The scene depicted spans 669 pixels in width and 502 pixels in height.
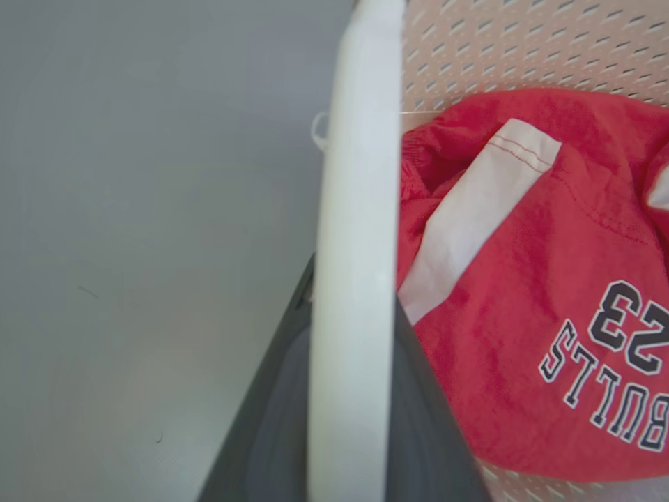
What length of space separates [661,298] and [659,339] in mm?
17

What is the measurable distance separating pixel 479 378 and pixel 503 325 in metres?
0.023

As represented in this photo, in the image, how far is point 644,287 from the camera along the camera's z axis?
0.138m

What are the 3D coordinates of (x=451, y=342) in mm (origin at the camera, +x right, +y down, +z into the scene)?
(45, 35, 132)

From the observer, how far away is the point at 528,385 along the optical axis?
0.433 feet

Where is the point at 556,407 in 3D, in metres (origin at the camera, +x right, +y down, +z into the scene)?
(0.085, 0.060, 0.130)

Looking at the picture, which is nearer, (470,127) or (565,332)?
(565,332)

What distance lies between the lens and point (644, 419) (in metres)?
0.129

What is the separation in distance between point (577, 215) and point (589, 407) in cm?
7.5

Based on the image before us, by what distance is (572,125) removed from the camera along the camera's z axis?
0.180m

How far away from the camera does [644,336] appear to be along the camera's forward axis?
136 mm

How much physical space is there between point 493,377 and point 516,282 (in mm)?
39

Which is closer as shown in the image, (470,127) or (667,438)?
(667,438)

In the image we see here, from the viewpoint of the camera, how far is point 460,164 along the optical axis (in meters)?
0.192

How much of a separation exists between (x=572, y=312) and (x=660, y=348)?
0.040 meters

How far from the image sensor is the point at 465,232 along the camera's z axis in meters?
0.139

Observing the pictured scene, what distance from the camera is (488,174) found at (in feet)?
0.467

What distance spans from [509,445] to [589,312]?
0.062 metres

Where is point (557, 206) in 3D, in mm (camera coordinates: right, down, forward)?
(89, -18, 135)

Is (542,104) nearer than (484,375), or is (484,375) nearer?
(484,375)

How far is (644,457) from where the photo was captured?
0.415 feet
